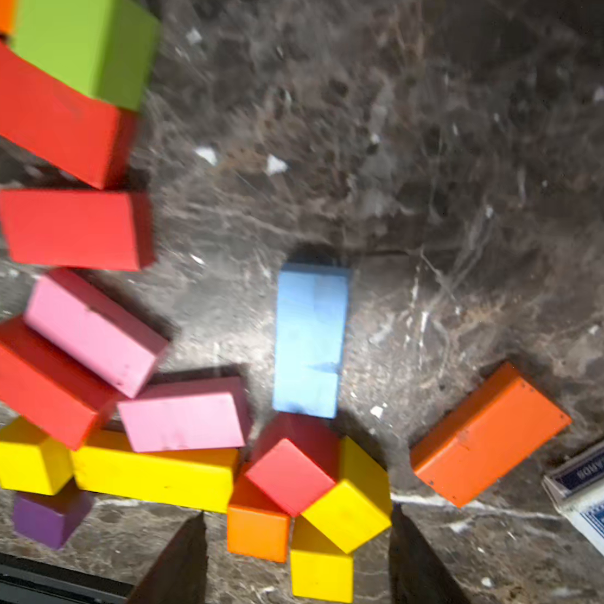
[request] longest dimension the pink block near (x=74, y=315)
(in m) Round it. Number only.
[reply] 0.06
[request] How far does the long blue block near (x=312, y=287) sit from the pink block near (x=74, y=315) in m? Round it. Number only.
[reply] 0.11
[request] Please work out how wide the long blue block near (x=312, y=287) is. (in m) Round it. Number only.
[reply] 0.03
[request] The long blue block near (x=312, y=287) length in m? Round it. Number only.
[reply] 0.06
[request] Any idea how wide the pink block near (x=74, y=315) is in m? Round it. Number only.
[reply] 0.03
